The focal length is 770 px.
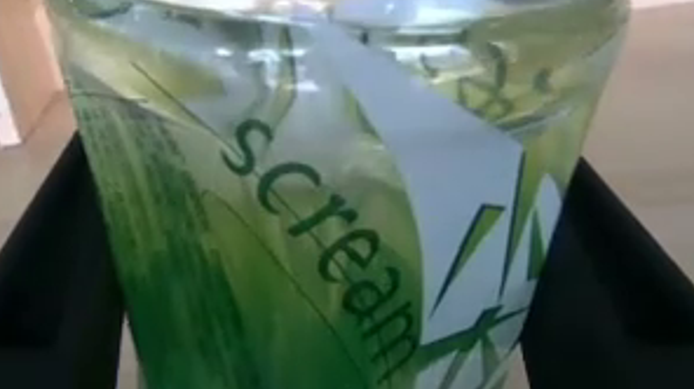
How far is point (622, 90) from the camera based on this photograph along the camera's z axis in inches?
18.99

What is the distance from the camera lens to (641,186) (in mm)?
387

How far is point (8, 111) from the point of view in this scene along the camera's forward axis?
50.9 cm

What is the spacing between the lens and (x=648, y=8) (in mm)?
605

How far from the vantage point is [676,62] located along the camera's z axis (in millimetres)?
512
